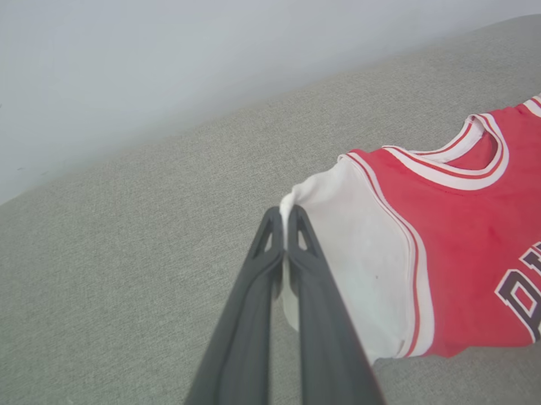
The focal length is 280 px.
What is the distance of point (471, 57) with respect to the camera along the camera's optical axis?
37.6 cm

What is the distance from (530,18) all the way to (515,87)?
0.957 feet

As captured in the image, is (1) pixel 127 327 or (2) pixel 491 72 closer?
(1) pixel 127 327

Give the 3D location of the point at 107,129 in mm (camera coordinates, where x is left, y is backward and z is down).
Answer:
(287, -512, -130)

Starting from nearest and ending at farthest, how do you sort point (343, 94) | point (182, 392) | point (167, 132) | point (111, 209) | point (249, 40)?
1. point (182, 392)
2. point (111, 209)
3. point (343, 94)
4. point (249, 40)
5. point (167, 132)

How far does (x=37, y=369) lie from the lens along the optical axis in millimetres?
243

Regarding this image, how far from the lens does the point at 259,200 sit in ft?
0.949

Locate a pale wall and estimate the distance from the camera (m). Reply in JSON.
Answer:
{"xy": [110, 67], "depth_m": 0.438}

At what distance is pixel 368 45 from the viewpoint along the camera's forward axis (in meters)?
0.551

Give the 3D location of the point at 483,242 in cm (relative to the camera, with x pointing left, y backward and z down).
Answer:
(-18.0, -21.6, 3.4)

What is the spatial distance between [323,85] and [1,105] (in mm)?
479

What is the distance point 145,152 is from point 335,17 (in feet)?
1.347

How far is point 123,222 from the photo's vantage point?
311 mm

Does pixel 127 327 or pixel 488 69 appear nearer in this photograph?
pixel 127 327

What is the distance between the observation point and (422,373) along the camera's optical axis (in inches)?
7.47

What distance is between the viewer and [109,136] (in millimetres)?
523

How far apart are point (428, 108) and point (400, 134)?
6.3 centimetres

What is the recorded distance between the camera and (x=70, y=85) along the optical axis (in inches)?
17.28
